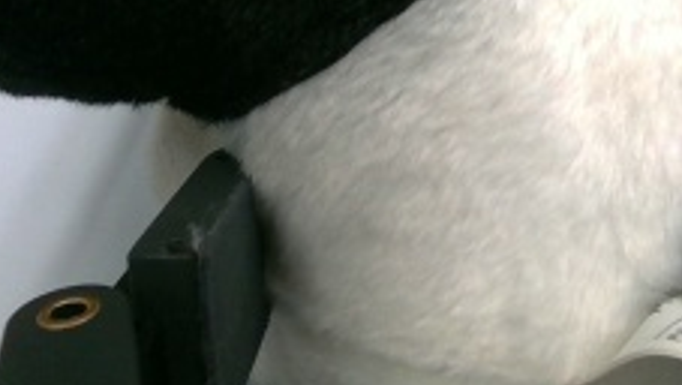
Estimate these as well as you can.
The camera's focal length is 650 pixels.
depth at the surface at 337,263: 9 centimeters.
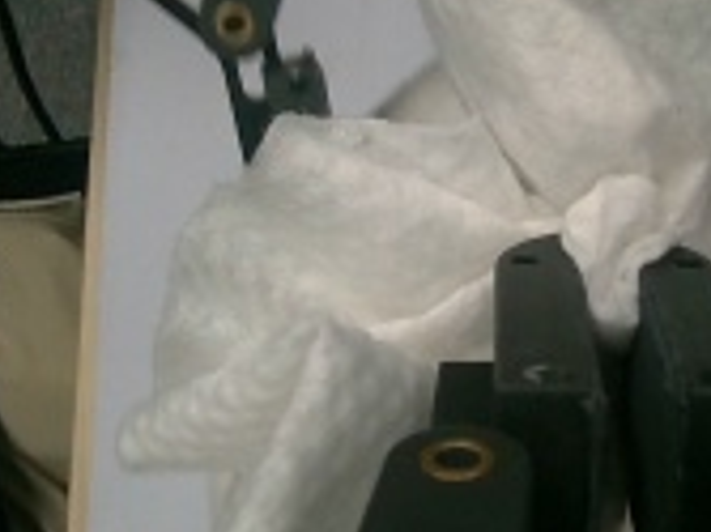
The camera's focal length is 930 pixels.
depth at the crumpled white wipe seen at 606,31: 10 centimeters.
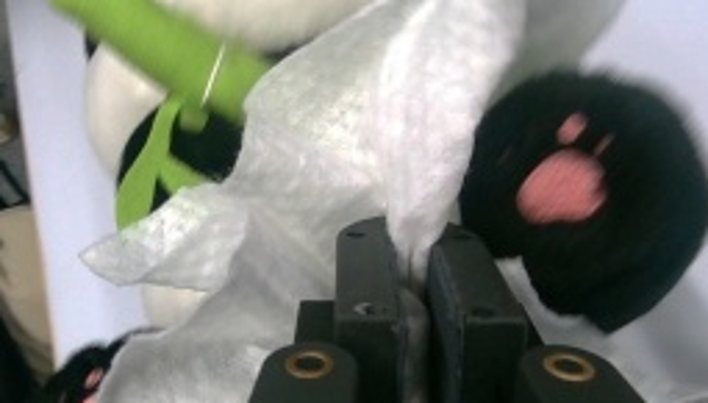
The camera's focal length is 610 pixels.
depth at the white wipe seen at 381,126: 11 centimeters.
